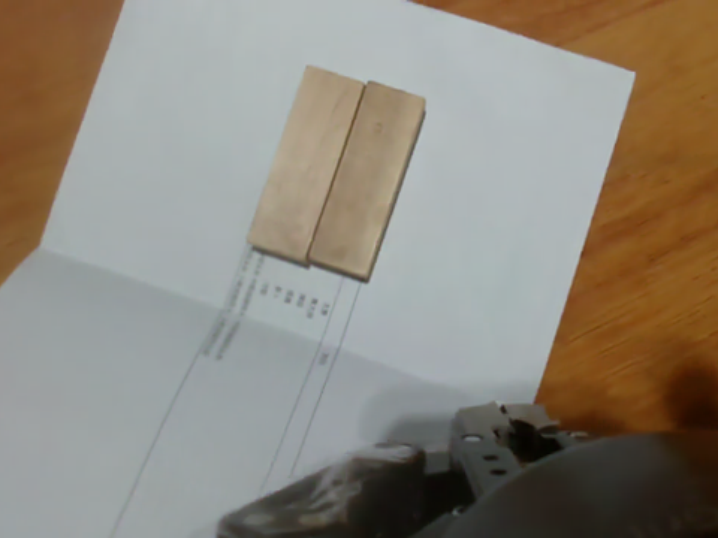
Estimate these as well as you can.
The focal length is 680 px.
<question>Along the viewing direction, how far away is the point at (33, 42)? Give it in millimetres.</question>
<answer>I'd estimate 292 mm.</answer>
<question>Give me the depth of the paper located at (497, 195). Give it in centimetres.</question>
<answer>It's about 27.6 cm away.</answer>
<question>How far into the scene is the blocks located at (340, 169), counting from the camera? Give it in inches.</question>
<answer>Roughly 10.5 in.</answer>
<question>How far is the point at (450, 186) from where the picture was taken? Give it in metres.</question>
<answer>Close to 0.277 m.</answer>
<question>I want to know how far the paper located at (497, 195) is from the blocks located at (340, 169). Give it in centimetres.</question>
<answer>Straight line: 6.5 cm.</answer>
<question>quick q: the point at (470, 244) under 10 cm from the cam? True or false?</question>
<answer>False.</answer>
